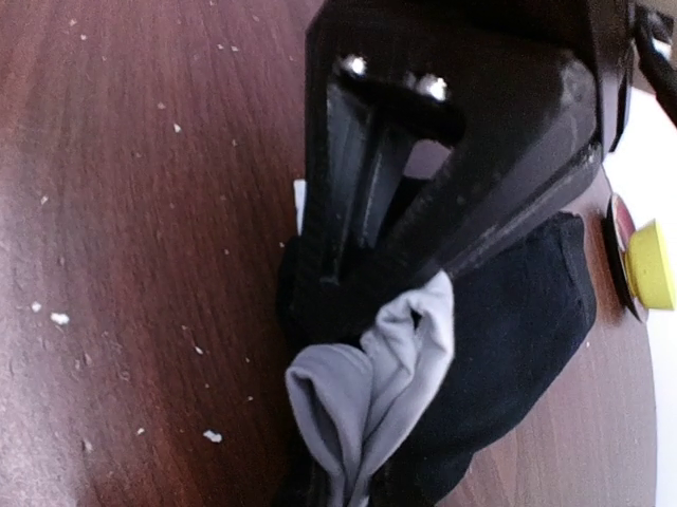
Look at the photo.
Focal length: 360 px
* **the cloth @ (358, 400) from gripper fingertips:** 0.031 metres
